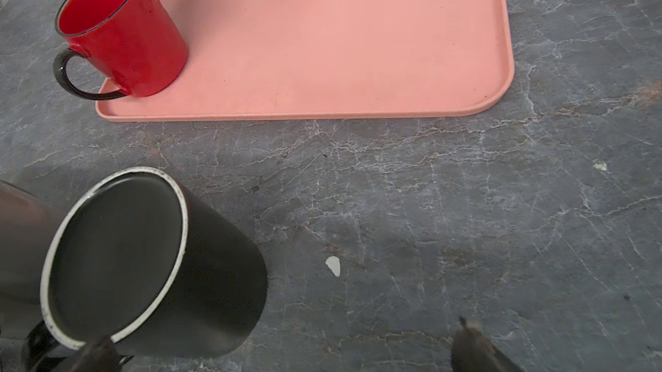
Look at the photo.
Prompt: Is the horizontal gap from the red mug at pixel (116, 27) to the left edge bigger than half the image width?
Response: no

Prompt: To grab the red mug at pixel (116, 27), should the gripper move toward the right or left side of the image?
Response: left

